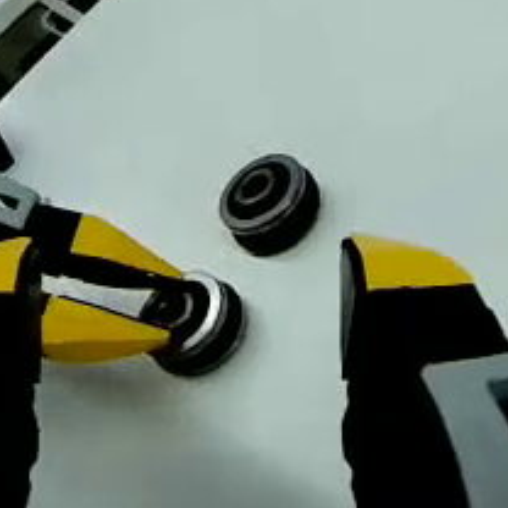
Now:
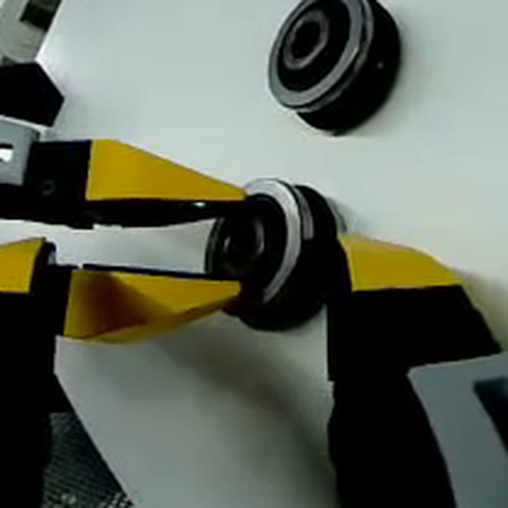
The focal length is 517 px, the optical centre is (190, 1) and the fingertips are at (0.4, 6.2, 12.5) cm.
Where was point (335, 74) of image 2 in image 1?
[269, 215]
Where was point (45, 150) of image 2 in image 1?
[44, 210]
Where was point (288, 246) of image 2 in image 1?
[206, 319]
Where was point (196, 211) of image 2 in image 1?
[144, 280]
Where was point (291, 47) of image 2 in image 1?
[243, 188]
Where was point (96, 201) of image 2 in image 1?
[76, 255]
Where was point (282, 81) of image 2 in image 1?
[228, 209]
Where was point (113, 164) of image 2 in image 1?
[95, 233]
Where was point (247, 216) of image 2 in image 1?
[181, 291]
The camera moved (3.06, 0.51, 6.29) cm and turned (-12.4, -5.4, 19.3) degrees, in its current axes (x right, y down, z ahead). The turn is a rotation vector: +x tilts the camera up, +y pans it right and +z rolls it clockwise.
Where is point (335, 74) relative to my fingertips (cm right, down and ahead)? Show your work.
In image 1: (269, 215)
Lens distortion: too large to triangulate
Depth by eye: about 13.8 cm
Right of the camera = (x - centre x) * depth / focal length = (335 - 190) * 13.8 / 517 = 3.9 cm
Down from the camera = (y - centre y) * depth / focal length = (74 - 1) * 13.8 / 517 = 1.9 cm
Offset = (right, down, depth) - fingertips = (3.9, 1.9, 13.8) - (0.4, 6.2, 12.5) = (3.5, -4.3, 1.3) cm
Between the fingers? no
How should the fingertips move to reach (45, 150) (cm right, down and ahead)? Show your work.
In image 1: (44, 210)
Lens distortion: large, but it mostly cancels out here
With the camera's turn undone = (44, 210) rotated by (12.4, 5.4, -19.3) degrees = (155, 113)
Shift in x = 155 - 45 = 110 px
Pixels from centre = 155 - 190 = -35 px
Depth = (focal length * move right - pixels from centre * move ahead) / shift = (517 * 3.06 - (-35) * 6.29) / 110 = (1582.02 - (-220.15)) / 110 = 1802.17 / 110 = 16.4 cm
Right of the camera: about -4.9 cm
Down from the camera: about 5.0 cm
Offset = (right, down, depth) - fingertips = (-4.9, 5.0, 16.4) - (0.4, 6.2, 12.5) = (-5.3, -1.2, 3.9) cm
Between the fingers? no
